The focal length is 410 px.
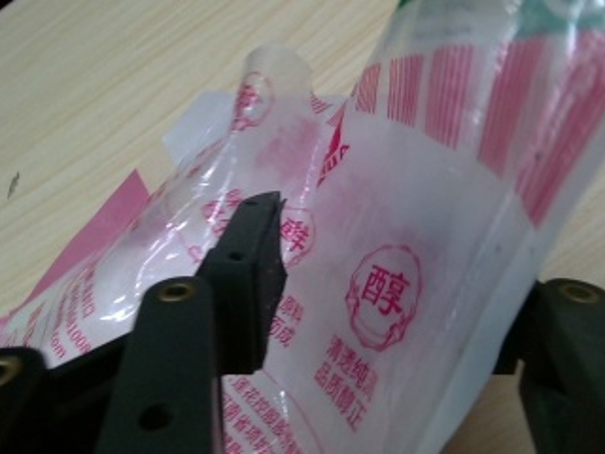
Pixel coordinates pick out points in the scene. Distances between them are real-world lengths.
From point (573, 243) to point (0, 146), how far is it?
296mm

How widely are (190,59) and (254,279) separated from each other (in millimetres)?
178

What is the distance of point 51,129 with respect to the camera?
239 mm

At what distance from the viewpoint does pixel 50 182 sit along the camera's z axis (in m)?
0.22

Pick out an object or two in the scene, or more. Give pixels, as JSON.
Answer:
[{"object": "red-printed bag", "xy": [420, 235]}]

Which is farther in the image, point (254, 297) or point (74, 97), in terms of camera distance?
point (74, 97)

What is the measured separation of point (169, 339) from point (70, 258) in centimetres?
14.9

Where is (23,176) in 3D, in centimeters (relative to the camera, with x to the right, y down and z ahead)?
(-14.9, -2.7, 22.9)

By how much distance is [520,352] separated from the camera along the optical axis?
7.3cm

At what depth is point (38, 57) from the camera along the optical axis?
286mm

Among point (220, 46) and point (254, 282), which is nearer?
point (254, 282)

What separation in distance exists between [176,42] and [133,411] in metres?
0.22

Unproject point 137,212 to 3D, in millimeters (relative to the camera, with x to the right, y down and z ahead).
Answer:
(-69, -6, 177)

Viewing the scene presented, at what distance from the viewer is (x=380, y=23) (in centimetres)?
17.4

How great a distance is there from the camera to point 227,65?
0.20 m

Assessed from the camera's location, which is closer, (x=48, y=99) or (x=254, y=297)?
(x=254, y=297)

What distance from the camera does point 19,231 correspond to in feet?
0.69

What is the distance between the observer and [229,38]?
0.21m
